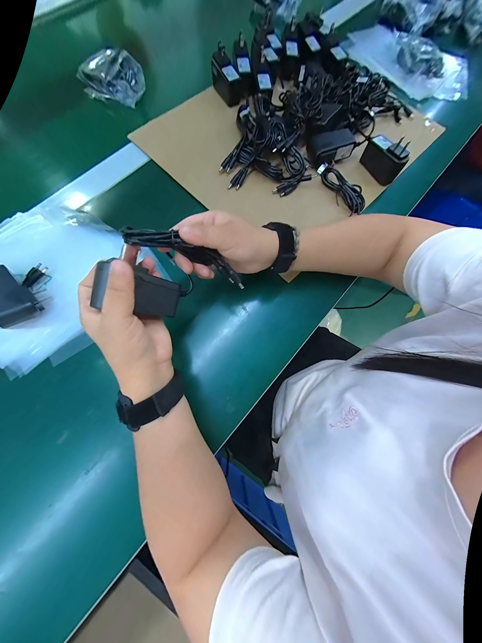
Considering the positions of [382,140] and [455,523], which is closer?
[455,523]

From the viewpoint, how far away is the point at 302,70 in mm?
383

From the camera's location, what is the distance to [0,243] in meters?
0.287

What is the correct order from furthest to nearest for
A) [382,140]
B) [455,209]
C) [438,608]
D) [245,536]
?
1. [455,209]
2. [382,140]
3. [245,536]
4. [438,608]

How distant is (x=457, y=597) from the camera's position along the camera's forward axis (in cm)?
10.1

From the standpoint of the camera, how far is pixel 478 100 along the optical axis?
472mm

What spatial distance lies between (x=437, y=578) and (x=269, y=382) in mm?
219

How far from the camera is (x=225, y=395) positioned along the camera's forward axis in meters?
0.296

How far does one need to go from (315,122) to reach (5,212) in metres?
1.291

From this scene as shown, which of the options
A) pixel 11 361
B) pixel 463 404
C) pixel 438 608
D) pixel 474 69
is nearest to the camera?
pixel 438 608

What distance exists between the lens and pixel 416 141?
439 mm

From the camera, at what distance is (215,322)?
35.4cm

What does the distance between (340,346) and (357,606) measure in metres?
0.412

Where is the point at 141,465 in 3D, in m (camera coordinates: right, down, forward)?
(-0.102, 0.148, 0.210)

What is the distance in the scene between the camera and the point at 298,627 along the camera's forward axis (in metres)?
0.127

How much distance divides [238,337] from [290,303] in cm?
10.3

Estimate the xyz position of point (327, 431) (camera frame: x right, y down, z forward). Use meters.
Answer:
(0.094, 0.119, 0.223)

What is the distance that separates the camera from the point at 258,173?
0.358m

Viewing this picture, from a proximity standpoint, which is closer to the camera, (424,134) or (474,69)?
(424,134)

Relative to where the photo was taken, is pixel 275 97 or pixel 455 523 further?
pixel 275 97

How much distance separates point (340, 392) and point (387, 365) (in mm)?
68

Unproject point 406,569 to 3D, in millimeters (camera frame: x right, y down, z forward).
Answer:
(93, 140, 115)
